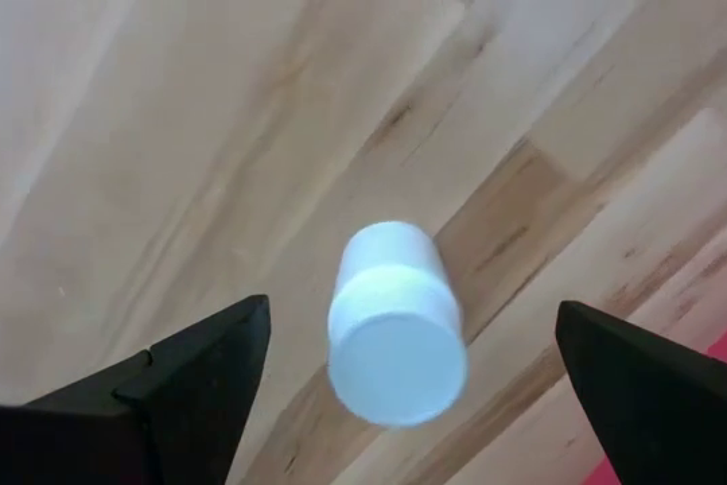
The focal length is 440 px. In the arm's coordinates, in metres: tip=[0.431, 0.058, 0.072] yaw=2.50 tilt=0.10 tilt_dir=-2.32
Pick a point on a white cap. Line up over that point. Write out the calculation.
White cap: pixel (397, 363)
Spot straight below the gripper: (422, 322)
Error right in the picture ≈ -0.006 m
Error up in the picture ≈ -0.010 m
Picture right, in the arm's axes = (cos(yaw), sin(yaw)) = (cos(2.50), sin(2.50)) = (-0.801, 0.598)
Picture up, in the arm's axes = (-sin(yaw), cos(yaw)) = (-0.598, -0.801)
Move = error right × picture right + error up × picture up = -0.006 × (-0.801, 0.598) + (-0.010) × (-0.598, -0.801) = (0.011, 0.004) m
Target = tip + move = (0.431, 0.058) + (0.011, 0.004) = (0.442, 0.062) m
Distance to move = √(0.011² + 0.004²) = 0.012 m
Lined up before moving (within 0.02 m)? 0.012 < 0.02, so yes
